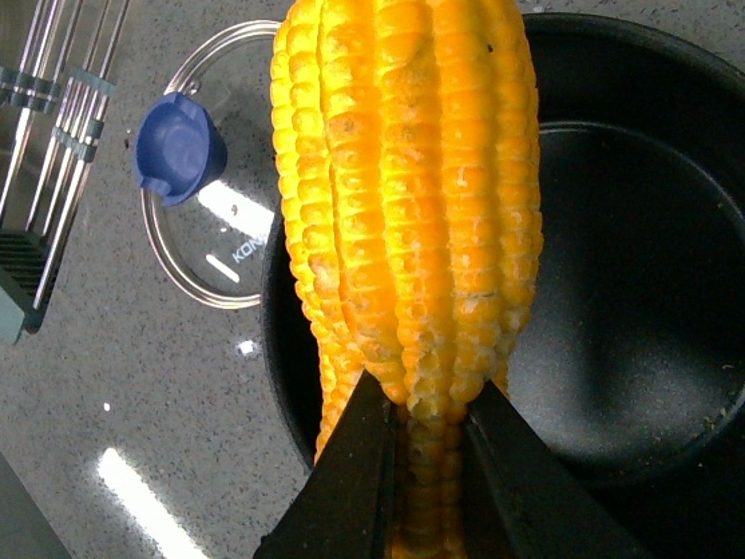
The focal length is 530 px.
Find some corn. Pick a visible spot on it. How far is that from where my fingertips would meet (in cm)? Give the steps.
Where the fingertips would meet: at (403, 365), depth ≈ 10.0 cm
Corn: at (407, 131), depth ≈ 8.0 cm
Forward = object depth - fingertip depth = 8.0 - 10.0 = -2.0 cm
Right of the fingertips ≈ -0.1 cm
Down from the fingertips ≈ -4.0 cm
Distance = √(forward² + right² + down²) = √((-2.0)² + (-0.1)² + (-4.0)²) = 4.5 cm
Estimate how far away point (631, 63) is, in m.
0.14
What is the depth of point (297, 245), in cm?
9.5
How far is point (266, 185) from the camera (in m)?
0.31
